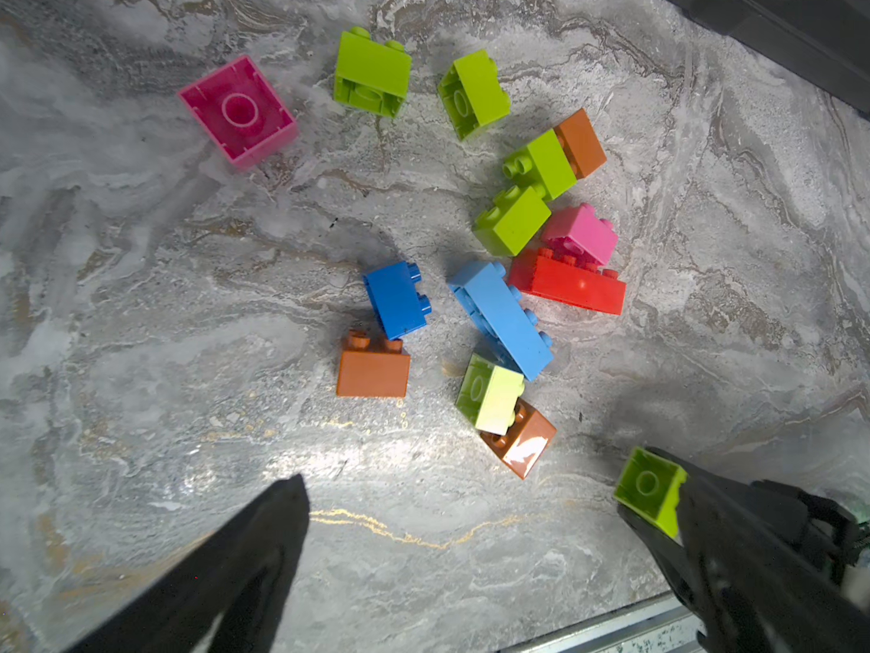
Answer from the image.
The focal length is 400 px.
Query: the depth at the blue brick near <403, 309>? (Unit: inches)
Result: 7.4 in
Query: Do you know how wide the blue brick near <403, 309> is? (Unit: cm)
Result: 2.1 cm
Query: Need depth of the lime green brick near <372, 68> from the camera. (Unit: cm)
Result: 18.0 cm
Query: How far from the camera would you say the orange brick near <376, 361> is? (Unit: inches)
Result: 7.3 in
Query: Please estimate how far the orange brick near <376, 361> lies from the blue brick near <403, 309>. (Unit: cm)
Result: 2.6 cm
